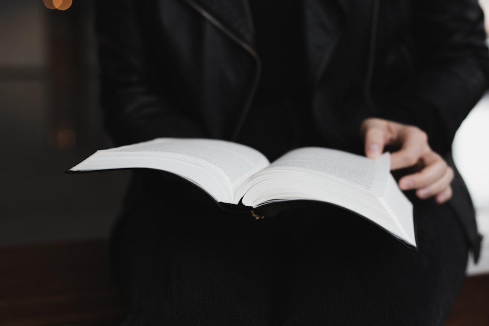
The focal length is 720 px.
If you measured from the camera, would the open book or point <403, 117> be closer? The open book
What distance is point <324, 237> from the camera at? ~66.1 centimetres
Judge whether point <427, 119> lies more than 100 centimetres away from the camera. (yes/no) No
